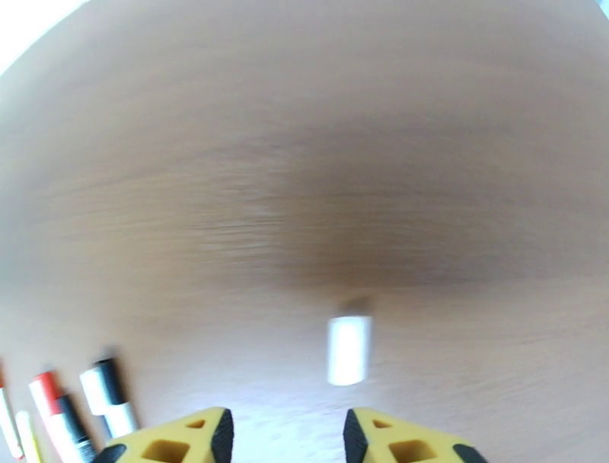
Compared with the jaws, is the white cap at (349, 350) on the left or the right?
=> right
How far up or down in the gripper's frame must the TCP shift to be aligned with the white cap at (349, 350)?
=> down by 24 mm
